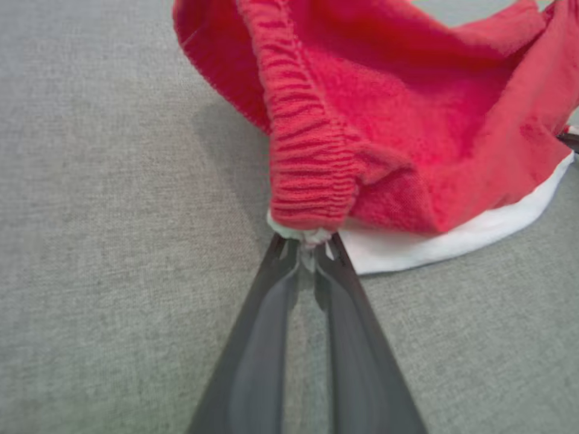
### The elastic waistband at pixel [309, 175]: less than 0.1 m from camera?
Yes.

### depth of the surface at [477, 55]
0.143 m.

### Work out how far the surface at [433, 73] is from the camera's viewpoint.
0.141 m.

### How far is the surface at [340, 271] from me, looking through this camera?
0.079 m.

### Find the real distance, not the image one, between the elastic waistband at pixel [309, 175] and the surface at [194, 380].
0.069 m.

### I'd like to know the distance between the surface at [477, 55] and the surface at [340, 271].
0.143 m.

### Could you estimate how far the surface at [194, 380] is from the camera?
0.087 m.

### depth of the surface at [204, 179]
0.126 m.

